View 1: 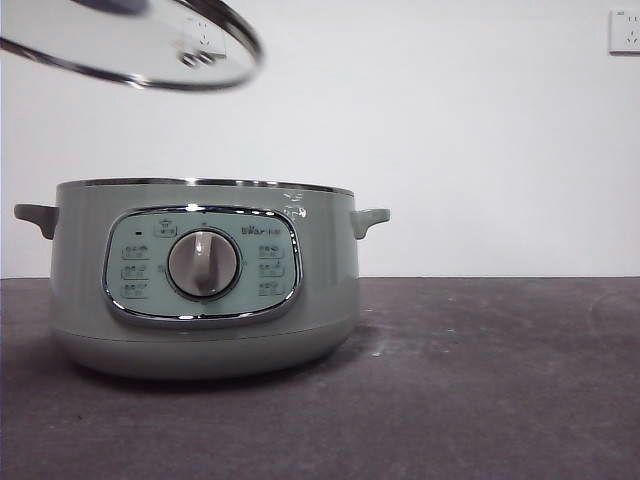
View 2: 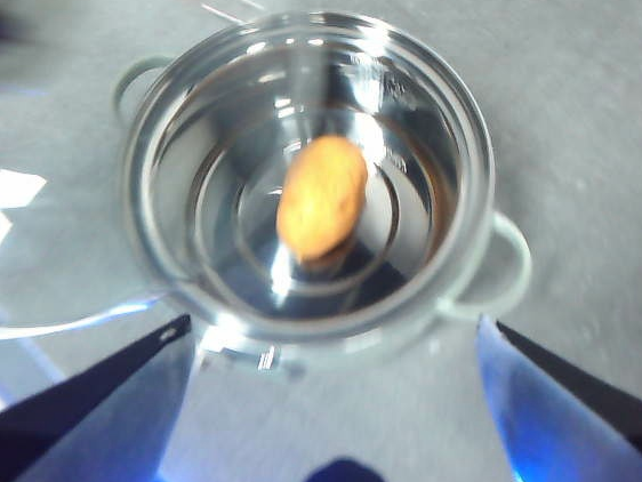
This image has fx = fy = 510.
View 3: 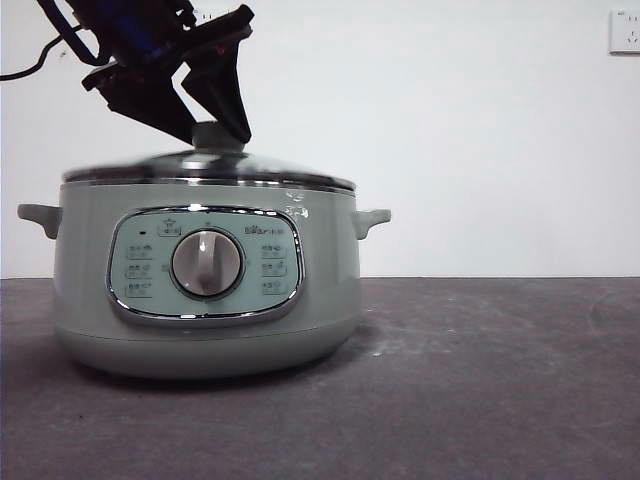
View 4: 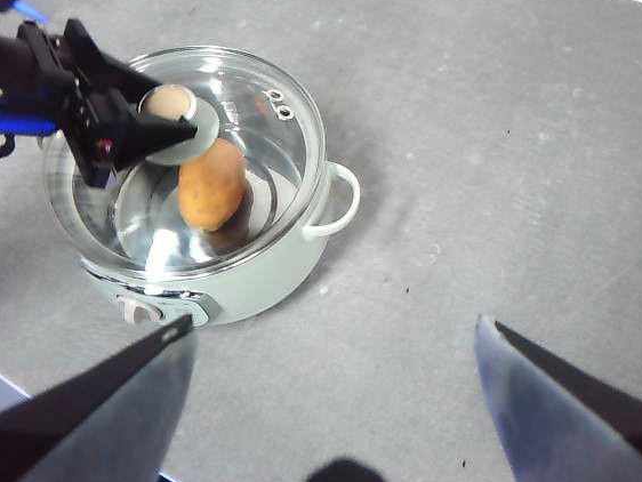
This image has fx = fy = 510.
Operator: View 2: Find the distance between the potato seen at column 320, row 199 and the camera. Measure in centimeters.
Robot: 34.4 centimeters.
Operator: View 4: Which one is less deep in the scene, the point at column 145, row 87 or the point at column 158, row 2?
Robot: The point at column 145, row 87.
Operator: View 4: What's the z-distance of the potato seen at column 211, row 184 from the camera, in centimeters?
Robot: 46.8 centimeters.
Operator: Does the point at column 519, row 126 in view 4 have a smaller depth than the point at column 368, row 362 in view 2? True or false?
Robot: False.
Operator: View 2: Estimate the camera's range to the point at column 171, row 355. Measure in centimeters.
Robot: 10.7 centimeters.
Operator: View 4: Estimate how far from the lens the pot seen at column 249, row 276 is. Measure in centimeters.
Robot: 42.5 centimeters.
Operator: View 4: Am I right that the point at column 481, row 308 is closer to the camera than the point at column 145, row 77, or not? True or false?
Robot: False.
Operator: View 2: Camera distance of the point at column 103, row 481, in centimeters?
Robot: 8.2 centimeters.
